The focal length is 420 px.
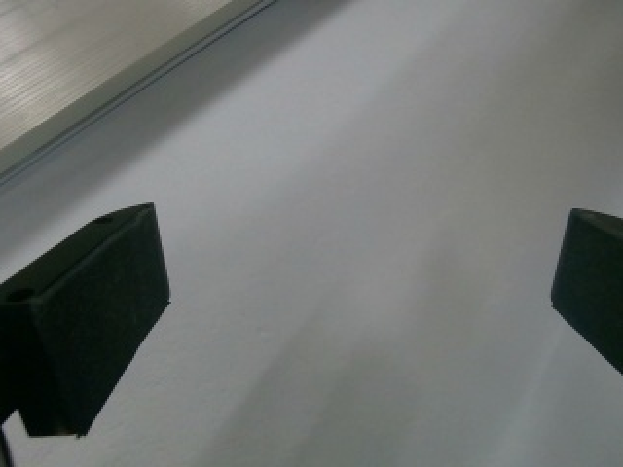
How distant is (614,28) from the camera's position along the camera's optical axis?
0.717 ft

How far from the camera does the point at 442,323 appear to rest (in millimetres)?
139

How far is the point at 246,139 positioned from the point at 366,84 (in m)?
0.068

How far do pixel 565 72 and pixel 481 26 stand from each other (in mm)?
56

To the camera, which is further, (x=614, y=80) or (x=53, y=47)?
(x=53, y=47)

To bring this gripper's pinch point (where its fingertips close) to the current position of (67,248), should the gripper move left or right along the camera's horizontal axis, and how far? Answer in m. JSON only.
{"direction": "left", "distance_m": 0.060}

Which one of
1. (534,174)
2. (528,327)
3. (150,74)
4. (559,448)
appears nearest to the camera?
(559,448)

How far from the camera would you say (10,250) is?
0.179 meters

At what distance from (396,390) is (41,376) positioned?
96 millimetres

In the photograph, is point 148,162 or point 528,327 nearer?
point 528,327

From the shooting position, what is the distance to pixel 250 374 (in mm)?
137

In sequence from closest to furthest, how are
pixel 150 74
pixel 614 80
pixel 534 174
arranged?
pixel 534 174
pixel 614 80
pixel 150 74

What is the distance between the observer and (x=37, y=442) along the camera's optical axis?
122 mm

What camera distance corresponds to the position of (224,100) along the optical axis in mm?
218

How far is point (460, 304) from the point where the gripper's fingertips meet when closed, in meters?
0.052

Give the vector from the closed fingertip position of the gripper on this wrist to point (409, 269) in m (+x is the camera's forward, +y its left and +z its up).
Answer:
(0.041, -0.021, -0.011)

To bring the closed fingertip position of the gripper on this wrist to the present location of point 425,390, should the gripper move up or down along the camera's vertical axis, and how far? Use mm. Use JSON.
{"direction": "down", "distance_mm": 46}

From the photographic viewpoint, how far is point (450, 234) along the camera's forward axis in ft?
0.519

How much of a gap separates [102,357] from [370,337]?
86 millimetres

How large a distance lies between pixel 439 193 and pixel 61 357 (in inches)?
5.57

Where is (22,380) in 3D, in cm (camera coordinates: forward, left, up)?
(6.7, 4.4, -2.3)

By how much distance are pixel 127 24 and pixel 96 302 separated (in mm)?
222

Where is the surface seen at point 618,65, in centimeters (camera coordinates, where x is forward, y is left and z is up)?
(20.2, -15.3, 8.4)

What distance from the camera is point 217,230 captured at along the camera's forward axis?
17.2cm

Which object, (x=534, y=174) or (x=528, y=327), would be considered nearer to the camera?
(x=528, y=327)

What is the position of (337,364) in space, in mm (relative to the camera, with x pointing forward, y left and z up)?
(136, -9, -42)

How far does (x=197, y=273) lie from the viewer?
6.36 inches
